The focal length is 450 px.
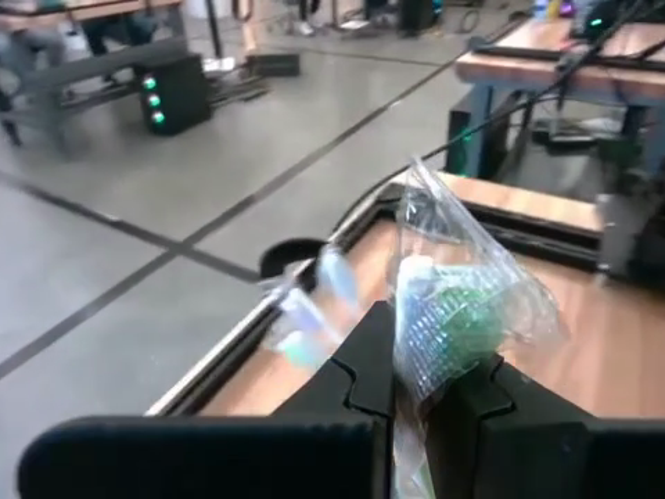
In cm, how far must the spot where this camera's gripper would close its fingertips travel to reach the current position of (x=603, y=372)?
41.5

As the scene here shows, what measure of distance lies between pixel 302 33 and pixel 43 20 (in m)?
3.29

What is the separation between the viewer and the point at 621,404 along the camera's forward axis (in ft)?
1.29

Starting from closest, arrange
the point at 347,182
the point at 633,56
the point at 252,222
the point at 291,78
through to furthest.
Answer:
1. the point at 633,56
2. the point at 252,222
3. the point at 347,182
4. the point at 291,78

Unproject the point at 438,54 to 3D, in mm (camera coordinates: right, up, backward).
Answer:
(1127, 2066, -4699)

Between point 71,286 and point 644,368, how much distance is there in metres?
2.08

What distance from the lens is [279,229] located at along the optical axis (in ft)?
7.28

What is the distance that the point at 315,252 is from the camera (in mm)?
565

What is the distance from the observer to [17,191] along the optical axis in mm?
2712

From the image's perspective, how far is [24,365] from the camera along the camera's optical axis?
161.4 cm

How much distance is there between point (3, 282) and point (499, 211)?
7.094 ft

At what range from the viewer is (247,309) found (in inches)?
69.14

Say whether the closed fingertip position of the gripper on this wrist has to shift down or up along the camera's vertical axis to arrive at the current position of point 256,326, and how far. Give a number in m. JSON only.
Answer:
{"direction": "down", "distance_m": 0.064}

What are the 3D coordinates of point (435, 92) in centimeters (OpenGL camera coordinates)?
(87.8, 133.3, -376.1)

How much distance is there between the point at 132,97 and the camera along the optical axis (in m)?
3.93

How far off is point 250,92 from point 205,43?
2.665ft

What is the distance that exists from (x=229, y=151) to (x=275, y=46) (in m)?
2.51

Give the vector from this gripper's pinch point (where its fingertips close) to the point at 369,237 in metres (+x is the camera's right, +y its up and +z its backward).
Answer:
(0.035, 0.037, -0.529)

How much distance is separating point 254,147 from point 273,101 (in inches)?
37.19

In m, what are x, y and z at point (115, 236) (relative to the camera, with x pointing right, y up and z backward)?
(-1.052, 0.063, -2.251)

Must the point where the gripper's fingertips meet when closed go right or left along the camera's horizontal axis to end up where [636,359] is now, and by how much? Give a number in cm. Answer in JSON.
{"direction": "right", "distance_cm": 29.2}

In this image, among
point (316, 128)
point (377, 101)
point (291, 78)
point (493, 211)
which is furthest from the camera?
point (291, 78)

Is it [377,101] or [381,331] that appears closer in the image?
[381,331]

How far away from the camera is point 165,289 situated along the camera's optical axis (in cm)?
189.1

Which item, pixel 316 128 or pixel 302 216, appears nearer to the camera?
pixel 302 216

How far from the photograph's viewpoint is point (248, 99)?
12.789 feet

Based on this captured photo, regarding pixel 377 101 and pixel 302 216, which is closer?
pixel 302 216
